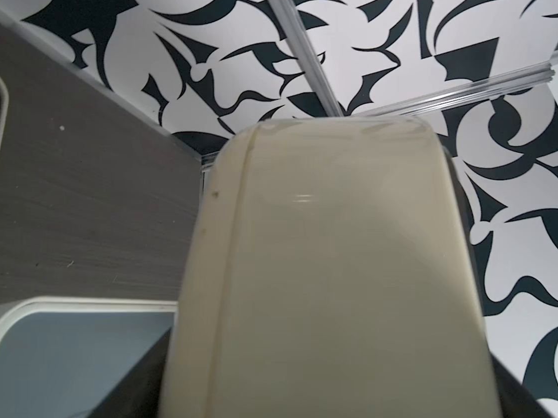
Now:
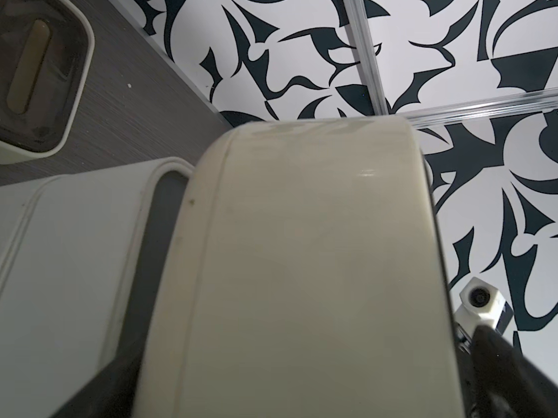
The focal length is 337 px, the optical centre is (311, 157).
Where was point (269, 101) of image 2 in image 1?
[221, 117]
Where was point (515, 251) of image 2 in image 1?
[473, 240]
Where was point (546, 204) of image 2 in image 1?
[498, 190]
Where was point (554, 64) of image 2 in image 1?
[494, 54]
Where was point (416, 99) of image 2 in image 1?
[369, 100]
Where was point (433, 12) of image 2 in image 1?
[370, 18]
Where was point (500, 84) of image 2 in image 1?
[447, 77]
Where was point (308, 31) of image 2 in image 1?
[249, 48]
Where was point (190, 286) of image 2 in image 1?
moved
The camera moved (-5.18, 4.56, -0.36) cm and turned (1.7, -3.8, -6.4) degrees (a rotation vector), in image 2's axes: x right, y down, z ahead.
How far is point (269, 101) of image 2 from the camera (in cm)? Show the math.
In image 1: (221, 117)
Lens distortion: small
Without the rotation = (221, 117) rotated by (-1.7, 3.8, 6.4) degrees = (249, 119)
Shift in x = 249 − 269 = -20 px
Pixels from centre = 249 − 311 = -62 px
Depth = (focal length × move right − pixels from centre × move ahead) ÷ shift = (337 × (-5.18) − (-62) × (-0.36)) ÷ (-20) = (-1745.66 − 22.32) ÷ (-20) = -1767.98 ÷ (-20) = 88.4 cm
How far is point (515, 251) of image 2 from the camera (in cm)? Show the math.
In image 1: (473, 240)
Lens distortion: small
Without the rotation = (473, 240) rotated by (-1.7, 3.8, 6.4) degrees = (492, 273)
Shift in x = 492 − 515 = -23 px
Pixels from centre = 492 − 311 = 181 px
Depth = (focal length × move right − pixels from centre × move ahead) ÷ shift = (337 × (-5.18) − 181 × (-0.36)) ÷ (-23) = (-1745.66 − (-65.16)) ÷ (-23) = -1680.5 ÷ (-23) = 73.1 cm
